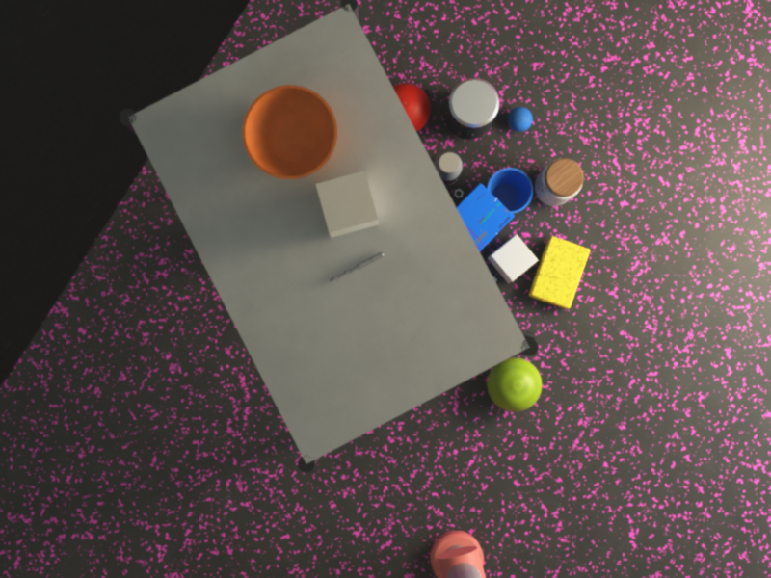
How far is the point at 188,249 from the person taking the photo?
1.81 meters

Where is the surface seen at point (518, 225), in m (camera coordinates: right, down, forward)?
(0.208, -0.099, 1.809)

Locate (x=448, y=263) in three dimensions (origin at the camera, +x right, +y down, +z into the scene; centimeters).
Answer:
(6.6, -2.7, 120.2)

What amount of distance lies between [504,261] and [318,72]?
2.054ft

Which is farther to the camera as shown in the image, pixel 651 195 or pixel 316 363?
pixel 651 195

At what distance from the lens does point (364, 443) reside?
1792 mm

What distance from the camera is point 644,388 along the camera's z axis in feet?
5.89

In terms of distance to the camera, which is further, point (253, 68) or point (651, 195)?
point (651, 195)

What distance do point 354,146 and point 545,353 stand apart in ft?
2.30

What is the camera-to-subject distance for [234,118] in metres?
1.21

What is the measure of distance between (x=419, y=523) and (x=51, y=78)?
61.17 inches

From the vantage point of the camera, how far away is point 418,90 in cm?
176.0

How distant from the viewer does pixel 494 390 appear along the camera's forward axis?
5.690 ft

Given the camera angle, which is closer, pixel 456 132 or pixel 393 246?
pixel 393 246

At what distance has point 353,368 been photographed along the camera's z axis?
3.926 ft

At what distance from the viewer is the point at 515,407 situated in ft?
5.69

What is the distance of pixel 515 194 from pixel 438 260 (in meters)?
0.63

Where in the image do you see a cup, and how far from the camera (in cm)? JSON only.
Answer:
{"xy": [511, 189], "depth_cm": 180.7}
